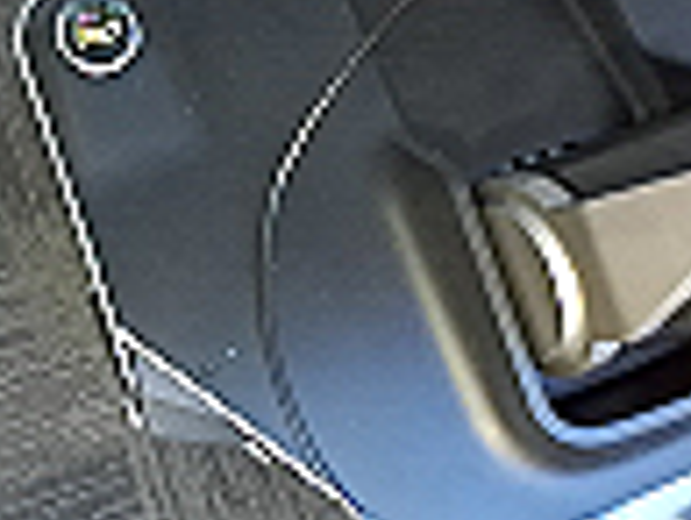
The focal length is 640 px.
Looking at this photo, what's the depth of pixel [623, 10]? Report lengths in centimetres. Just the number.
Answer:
50.9
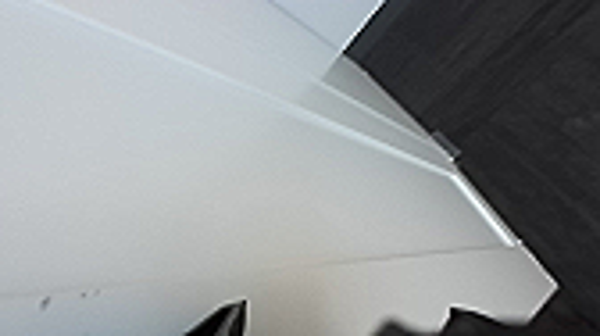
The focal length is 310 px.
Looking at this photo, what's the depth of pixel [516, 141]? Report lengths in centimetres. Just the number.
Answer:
83.3
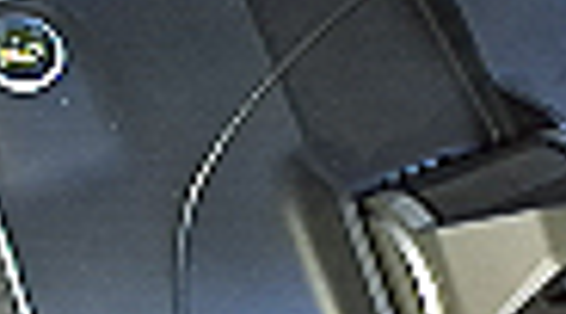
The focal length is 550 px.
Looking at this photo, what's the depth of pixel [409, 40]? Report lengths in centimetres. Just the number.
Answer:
53.0
